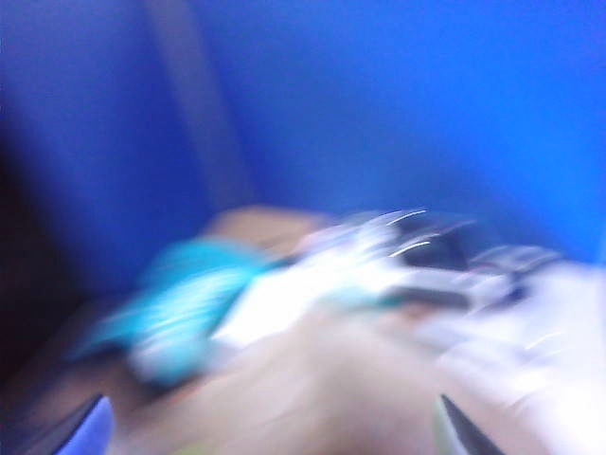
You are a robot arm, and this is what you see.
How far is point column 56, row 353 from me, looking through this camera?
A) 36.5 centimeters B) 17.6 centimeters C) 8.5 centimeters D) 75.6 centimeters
A) 36.5 centimeters
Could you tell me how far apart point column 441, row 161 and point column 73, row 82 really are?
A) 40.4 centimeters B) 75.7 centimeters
A) 40.4 centimeters
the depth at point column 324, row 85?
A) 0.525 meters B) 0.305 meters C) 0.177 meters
A) 0.525 meters
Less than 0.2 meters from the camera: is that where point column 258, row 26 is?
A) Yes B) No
B) No
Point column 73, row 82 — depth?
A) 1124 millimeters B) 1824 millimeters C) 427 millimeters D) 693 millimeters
C) 427 millimeters
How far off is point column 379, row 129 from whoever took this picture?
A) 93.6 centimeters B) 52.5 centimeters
B) 52.5 centimeters
